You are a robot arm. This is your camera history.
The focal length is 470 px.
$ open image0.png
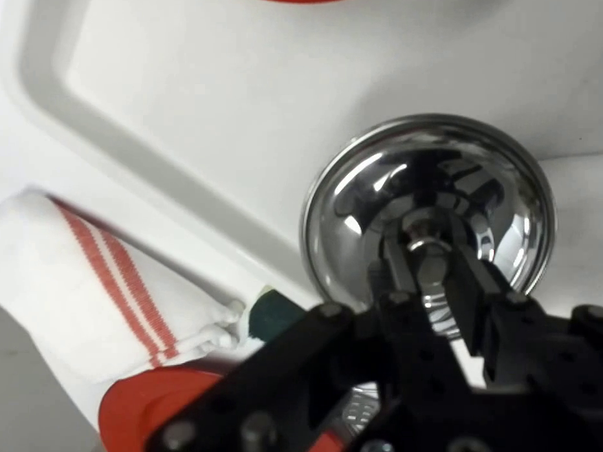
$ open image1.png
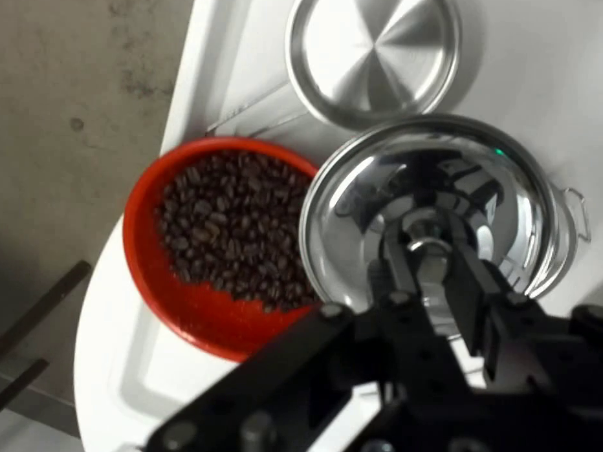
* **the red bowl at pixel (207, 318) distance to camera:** 14 inches
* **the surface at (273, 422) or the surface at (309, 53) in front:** the surface at (273, 422)
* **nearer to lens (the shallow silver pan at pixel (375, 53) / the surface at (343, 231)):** the surface at (343, 231)
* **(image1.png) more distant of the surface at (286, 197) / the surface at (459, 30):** the surface at (286, 197)
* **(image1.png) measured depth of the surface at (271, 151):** 10 inches
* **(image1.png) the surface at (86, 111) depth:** 47 inches
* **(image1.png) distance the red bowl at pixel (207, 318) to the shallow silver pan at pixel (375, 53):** 9 inches
